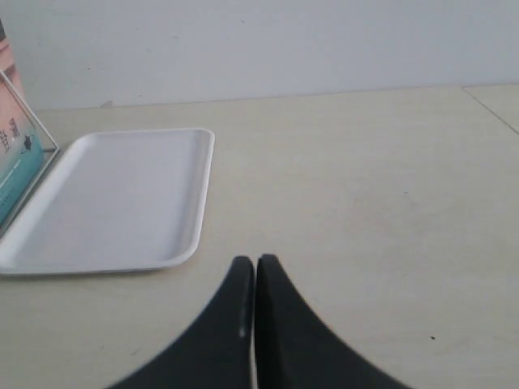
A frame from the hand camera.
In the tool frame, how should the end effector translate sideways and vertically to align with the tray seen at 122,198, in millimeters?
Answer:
148 millimeters left, then 107 millimeters down.
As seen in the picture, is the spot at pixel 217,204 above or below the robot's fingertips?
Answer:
Above.
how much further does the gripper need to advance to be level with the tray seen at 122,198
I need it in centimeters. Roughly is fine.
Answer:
Roughly 31 centimeters.
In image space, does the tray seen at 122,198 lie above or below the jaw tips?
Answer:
Above.
